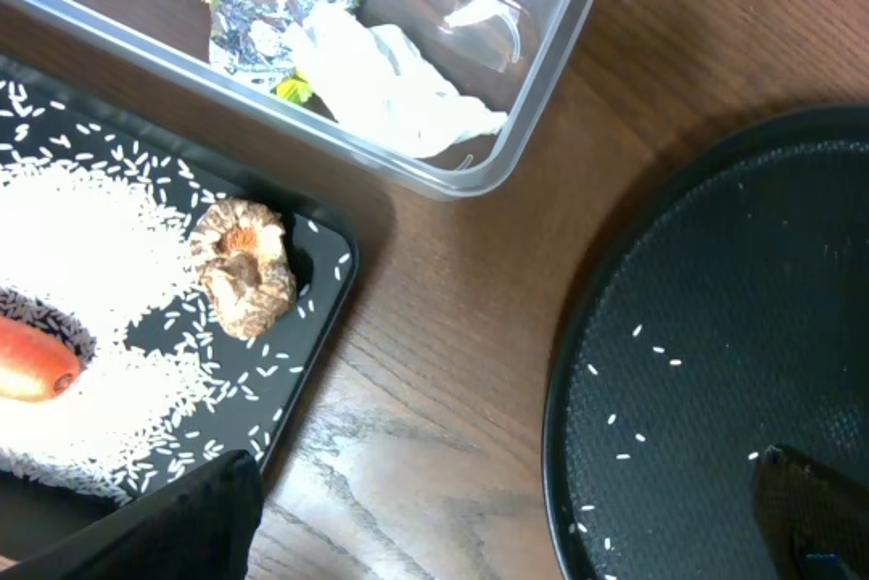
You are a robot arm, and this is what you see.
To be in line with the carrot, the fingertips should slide 21.1cm left.
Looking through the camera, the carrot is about 23.0cm away.
